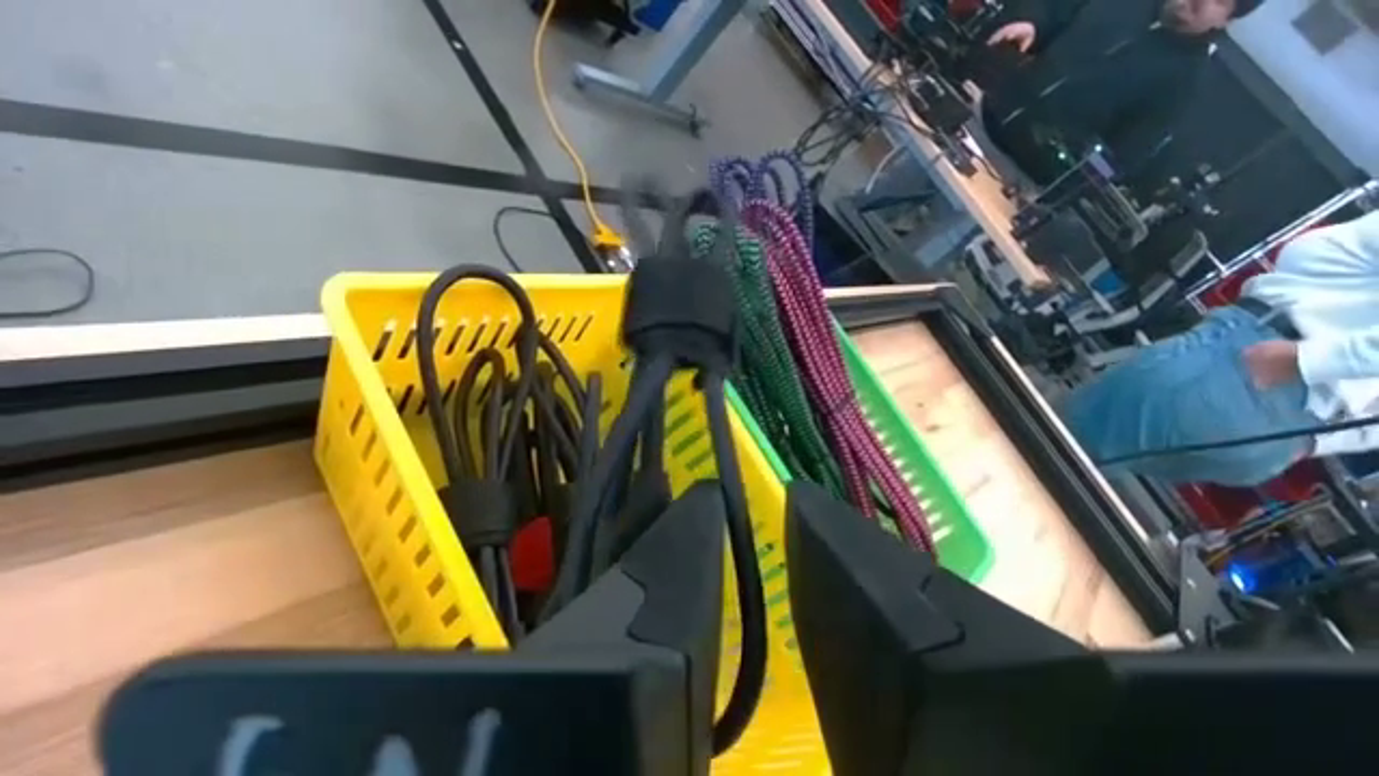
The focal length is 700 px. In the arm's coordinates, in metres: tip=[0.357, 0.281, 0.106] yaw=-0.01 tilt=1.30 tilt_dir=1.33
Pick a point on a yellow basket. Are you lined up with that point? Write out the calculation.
Yellow basket: at (388, 486)
Going straight down, the gripper lands at: (447, 753)
Error right in the image ≈ -0.044 m
Error up in the image ≈ 0.026 m
Image right, in the arm's axes = (cos(yaw), sin(yaw)) = (cos(-0.01), sin(-0.01)) = (1.000, -0.010)
Image up, in the arm's axes = (-sin(yaw), cos(yaw)) = (0.010, 1.000)
Move = error right · image right + error up · image up = -0.044 · (1.000, -0.010) + 0.026 · (0.010, 1.000) = (-0.044, 0.026) m
Goal = tip + move = (0.357, 0.281) + (-0.044, 0.026) = (0.313, 0.307) m
Length of the move = √((-0.044)² + 0.026²) = 0.051 m
Lined up (within 0.02 m)? 0.051 ≥ 0.02, so no
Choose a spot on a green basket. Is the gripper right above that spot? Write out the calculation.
Green basket: at (938, 518)
Going straight down, the gripper lands at: (447, 753)
Error right in the image ≈ 0.165 m
Error up in the image ≈ 0.124 m
Image right, in the arm's axes = (cos(yaw), sin(yaw)) = (cos(-0.01), sin(-0.01)) = (1.000, -0.010)
Image up, in the arm's axes = (-sin(yaw), cos(yaw)) = (0.010, 1.000)
Move = error right · image right + error up · image up = 0.165 · (1.000, -0.010) + 0.124 · (0.010, 1.000) = (0.166, 0.122) m
Goal = tip + move = (0.357, 0.281) + (0.166, 0.122) = (0.523, 0.403) m
Length of the move = √(0.166² + 0.122²) = 0.206 m
Lined up (within 0.02 m)? 0.206 ≥ 0.02, so no
